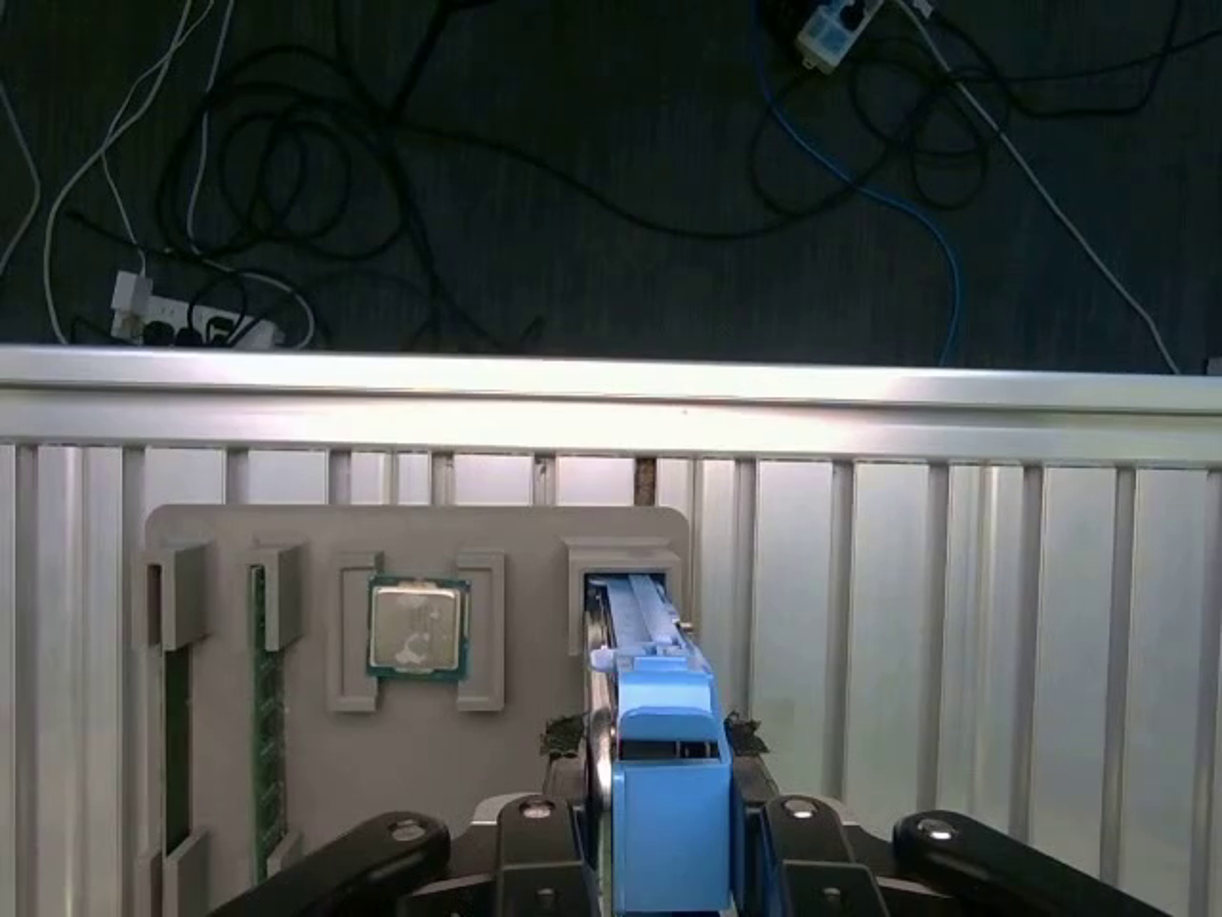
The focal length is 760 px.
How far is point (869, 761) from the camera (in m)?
0.306
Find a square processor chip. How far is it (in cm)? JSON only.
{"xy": [417, 616], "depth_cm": 27.6}
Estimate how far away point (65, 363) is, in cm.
28.6
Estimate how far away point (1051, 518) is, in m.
0.308
